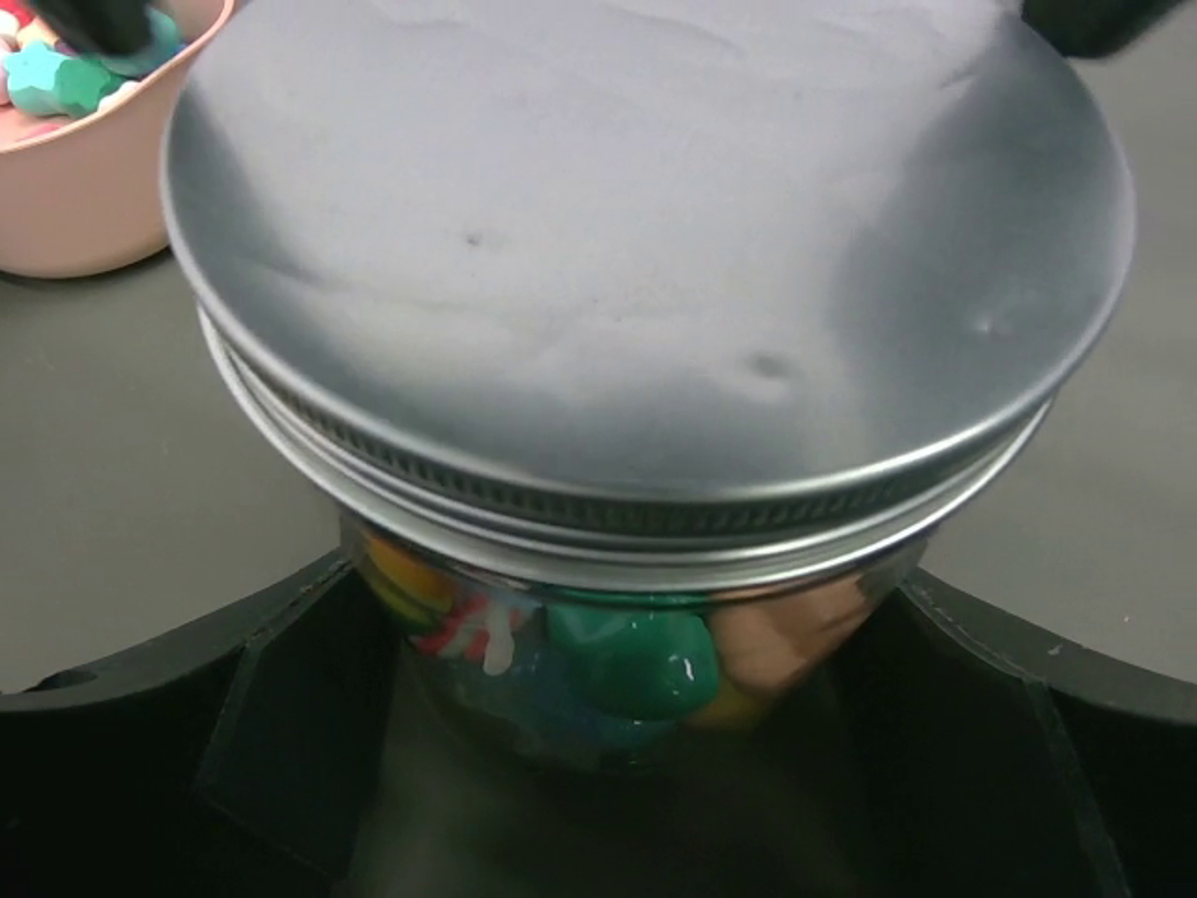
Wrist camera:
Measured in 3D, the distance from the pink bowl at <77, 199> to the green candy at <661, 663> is 0.176 m.
